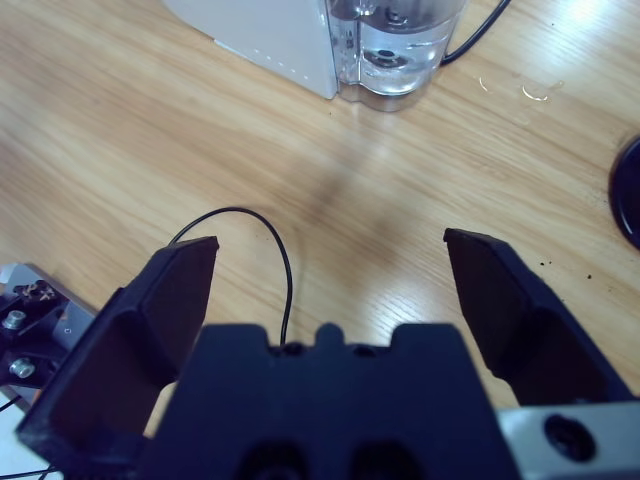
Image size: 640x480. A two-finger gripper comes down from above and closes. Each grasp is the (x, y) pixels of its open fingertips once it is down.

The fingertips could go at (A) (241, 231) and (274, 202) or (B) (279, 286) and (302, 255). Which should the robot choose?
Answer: A

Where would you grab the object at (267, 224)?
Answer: [[265, 245], [286, 223]]

